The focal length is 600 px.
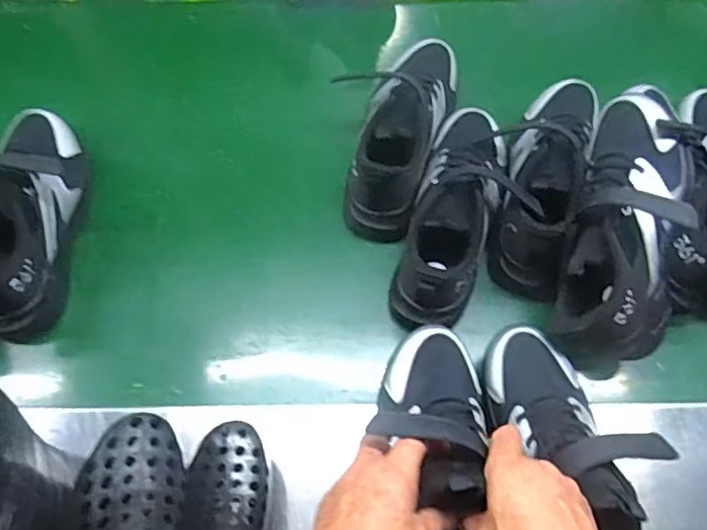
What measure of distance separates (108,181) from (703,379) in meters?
0.690

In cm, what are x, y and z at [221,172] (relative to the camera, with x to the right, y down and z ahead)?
(-15.7, -10.9, 70.4)

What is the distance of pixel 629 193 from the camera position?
53.9cm

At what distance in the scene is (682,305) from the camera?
0.600 metres

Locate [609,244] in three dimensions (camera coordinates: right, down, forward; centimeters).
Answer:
(23.3, -1.9, 54.2)

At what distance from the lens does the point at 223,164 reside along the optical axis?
2.320 ft

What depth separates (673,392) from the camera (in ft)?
2.028

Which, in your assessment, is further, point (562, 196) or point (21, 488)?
point (562, 196)

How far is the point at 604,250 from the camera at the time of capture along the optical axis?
54.7cm

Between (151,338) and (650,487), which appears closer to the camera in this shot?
(650,487)

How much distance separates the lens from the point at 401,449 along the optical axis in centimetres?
42.9

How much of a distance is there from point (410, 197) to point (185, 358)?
0.955 ft

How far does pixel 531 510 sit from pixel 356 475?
119 mm

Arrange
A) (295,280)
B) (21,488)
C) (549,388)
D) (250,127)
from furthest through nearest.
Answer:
(250,127), (295,280), (549,388), (21,488)

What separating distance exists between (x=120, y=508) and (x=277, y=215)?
366mm

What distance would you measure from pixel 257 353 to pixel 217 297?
0.077 m

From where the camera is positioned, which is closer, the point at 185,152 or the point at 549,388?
the point at 549,388

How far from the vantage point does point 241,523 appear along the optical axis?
1.476 feet

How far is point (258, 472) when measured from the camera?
479 mm

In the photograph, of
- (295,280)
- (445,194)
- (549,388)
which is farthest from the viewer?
(295,280)

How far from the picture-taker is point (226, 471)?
47.4 centimetres

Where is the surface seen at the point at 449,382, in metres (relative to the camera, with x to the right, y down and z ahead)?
(0.087, 0.107, 0.542)

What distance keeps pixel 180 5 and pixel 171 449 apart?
0.621 meters
